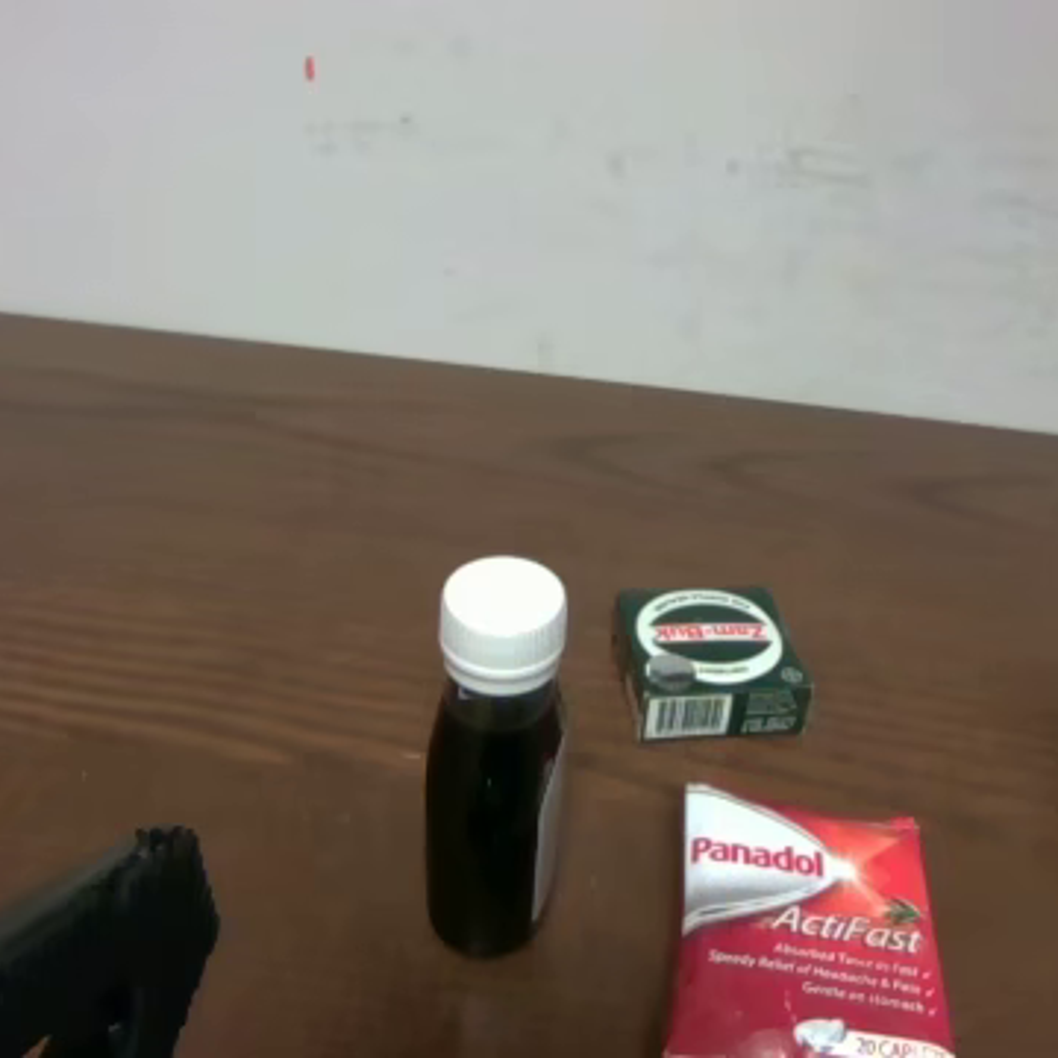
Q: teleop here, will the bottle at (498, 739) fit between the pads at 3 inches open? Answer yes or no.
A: Yes.
